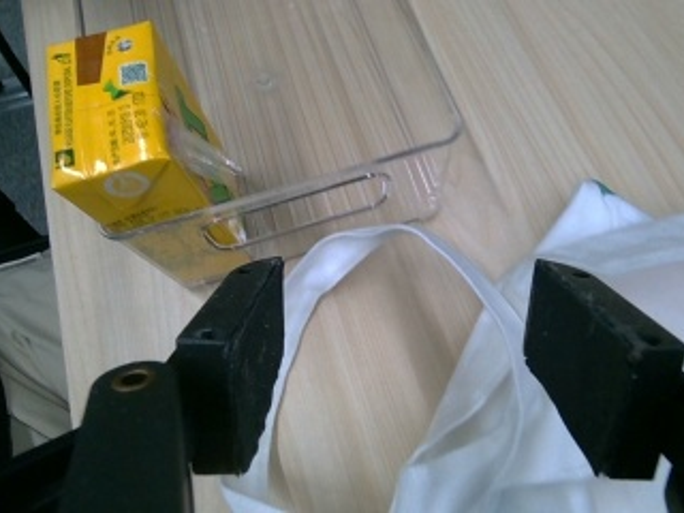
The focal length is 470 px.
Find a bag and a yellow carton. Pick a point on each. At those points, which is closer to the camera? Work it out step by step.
Bag: at (499, 460), depth ≈ 18.0 cm
Yellow carton: at (129, 125), depth ≈ 15.6 cm
Comparison: 15.6 < 18.0
Answer: yellow carton
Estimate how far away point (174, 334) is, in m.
0.25
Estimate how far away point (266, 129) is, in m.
0.29
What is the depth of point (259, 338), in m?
0.08
